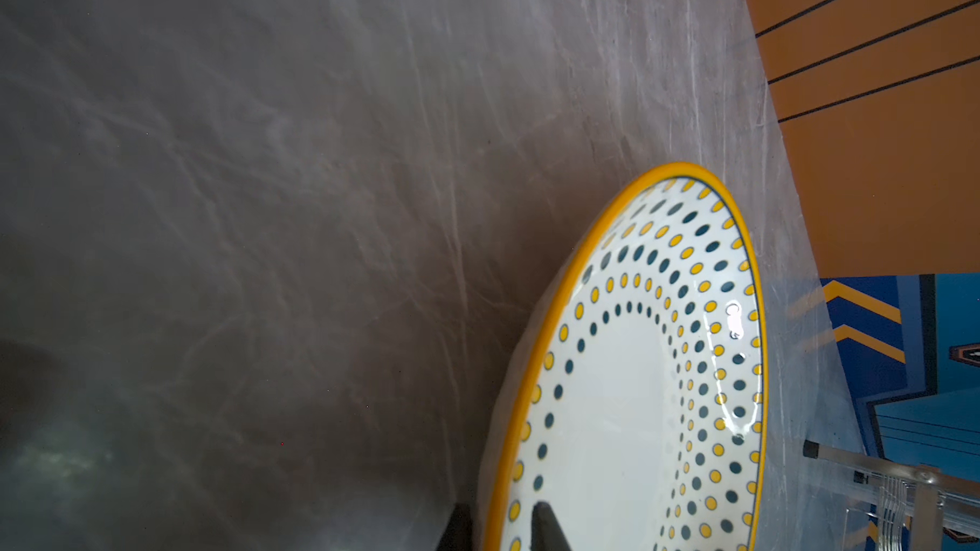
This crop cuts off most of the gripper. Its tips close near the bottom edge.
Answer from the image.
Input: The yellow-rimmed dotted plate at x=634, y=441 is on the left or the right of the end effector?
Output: Right
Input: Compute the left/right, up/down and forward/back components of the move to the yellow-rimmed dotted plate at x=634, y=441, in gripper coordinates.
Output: Right: 0.059 meters, down: 0.034 meters and forward: 0.062 meters
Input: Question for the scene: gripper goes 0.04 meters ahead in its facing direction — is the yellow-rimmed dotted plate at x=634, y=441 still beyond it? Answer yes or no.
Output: Yes
